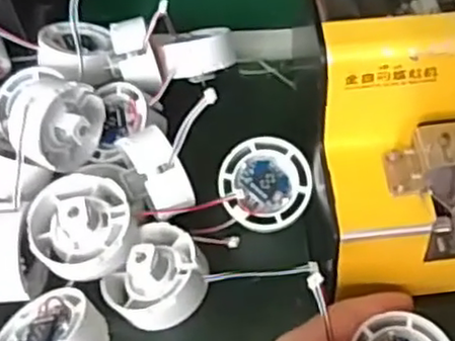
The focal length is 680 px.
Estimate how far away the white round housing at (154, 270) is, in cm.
37.6
